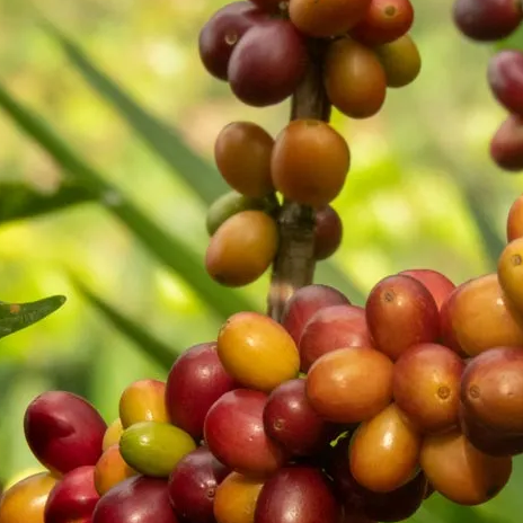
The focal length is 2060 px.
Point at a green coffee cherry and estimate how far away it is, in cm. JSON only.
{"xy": [154, 448], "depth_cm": 32.0}
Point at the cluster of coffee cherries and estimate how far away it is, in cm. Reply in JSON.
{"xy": [276, 64], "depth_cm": 35.6}
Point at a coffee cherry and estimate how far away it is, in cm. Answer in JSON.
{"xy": [484, 319], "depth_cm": 30.1}
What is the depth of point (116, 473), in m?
0.331
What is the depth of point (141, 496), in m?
0.320
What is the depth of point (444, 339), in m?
0.312
